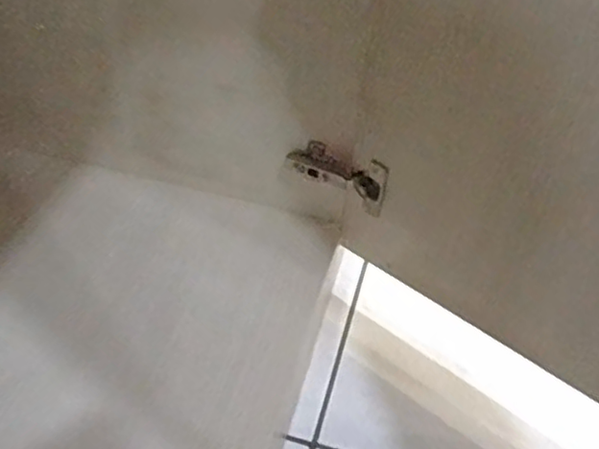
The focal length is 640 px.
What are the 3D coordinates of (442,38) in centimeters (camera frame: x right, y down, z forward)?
(11.2, -14.6, 50.4)

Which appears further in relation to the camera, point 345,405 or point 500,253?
point 345,405

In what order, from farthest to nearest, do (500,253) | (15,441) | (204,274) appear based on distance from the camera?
1. (204,274)
2. (500,253)
3. (15,441)

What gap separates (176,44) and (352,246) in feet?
0.915

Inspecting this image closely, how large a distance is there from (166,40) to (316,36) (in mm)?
158

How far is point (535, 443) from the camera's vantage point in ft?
2.080

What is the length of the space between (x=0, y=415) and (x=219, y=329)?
7.64 inches

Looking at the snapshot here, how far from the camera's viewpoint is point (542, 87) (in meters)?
0.470

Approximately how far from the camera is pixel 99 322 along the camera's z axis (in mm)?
584

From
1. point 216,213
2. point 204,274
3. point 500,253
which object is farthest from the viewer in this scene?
point 216,213

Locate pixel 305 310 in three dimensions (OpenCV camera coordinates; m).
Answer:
(0.006, 0.086, 0.639)

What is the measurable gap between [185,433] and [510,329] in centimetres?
31.4

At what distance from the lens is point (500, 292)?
1.959ft

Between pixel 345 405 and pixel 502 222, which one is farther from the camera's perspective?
pixel 345 405

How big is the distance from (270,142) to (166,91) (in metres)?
0.120

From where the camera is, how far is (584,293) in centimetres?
53.9

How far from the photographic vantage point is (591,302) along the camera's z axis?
1.767 feet

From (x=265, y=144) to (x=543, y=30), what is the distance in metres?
0.310

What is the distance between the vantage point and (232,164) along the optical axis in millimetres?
708

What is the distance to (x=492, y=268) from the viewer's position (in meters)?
0.591

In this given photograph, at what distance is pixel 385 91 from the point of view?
563mm

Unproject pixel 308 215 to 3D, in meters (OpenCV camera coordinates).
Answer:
(0.010, -0.010, 0.708)

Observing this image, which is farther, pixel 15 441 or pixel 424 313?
pixel 424 313
